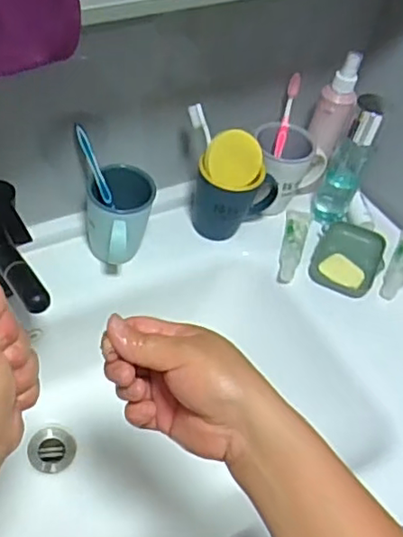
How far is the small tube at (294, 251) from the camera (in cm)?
84.0
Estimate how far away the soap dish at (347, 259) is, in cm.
81.5
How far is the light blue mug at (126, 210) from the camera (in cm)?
76.5
